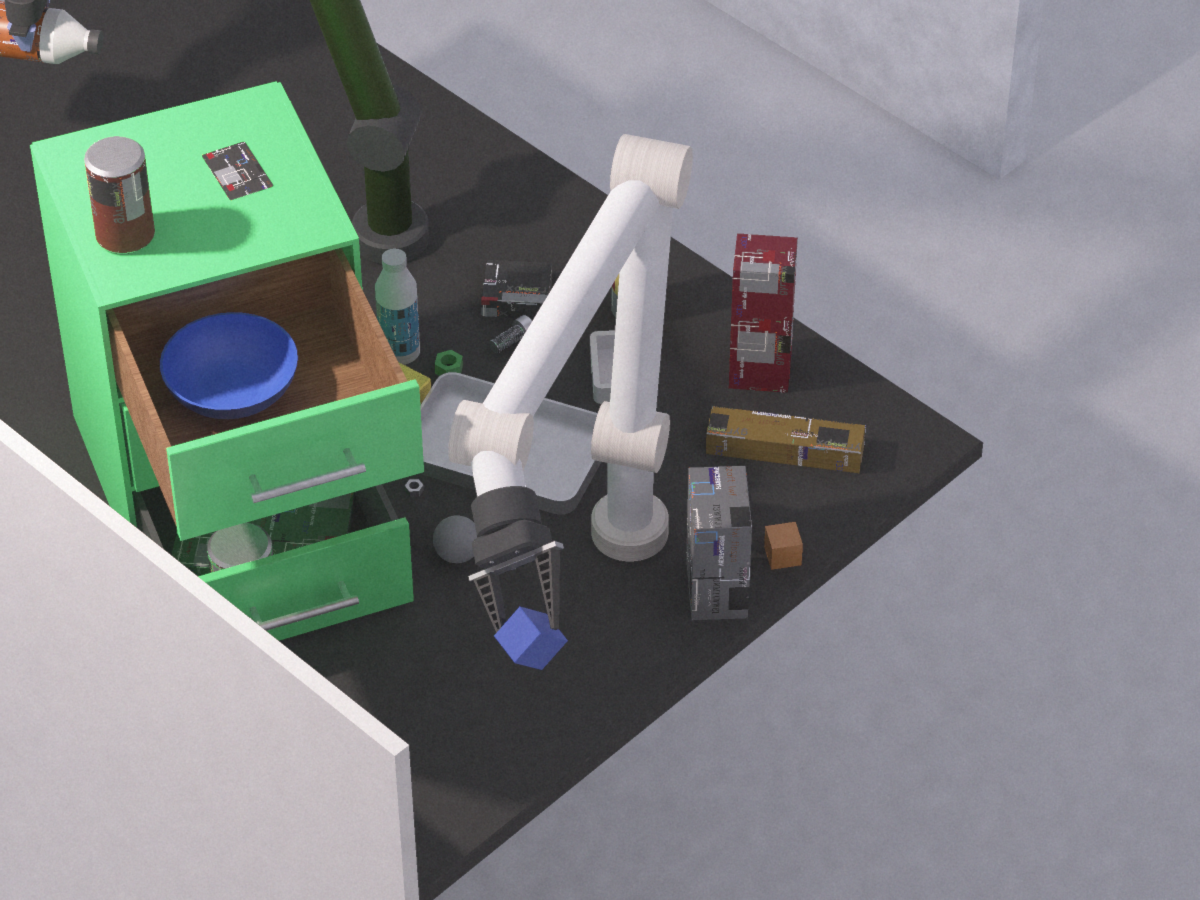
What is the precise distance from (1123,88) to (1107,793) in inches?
61.79

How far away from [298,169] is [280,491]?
0.436 meters

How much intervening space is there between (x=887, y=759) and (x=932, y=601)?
31.7 centimetres

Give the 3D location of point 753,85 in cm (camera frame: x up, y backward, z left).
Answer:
(64.1, -610.6, -27.0)

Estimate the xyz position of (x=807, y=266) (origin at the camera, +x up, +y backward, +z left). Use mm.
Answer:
(306, -5789, -346)

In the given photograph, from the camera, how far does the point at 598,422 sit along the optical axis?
4.006 m

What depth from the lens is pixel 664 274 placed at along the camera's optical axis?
3893 millimetres

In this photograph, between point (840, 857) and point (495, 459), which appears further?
point (840, 857)

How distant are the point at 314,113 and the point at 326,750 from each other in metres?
1.263

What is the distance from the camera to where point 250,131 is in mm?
3984

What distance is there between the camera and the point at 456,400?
14.125 ft

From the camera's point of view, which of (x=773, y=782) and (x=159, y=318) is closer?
(x=159, y=318)

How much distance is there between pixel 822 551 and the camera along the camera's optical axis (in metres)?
4.136

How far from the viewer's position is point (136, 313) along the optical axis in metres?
3.890

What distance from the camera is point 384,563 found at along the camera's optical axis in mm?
4005

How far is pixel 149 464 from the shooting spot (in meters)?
3.969

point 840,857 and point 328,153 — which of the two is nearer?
point 328,153
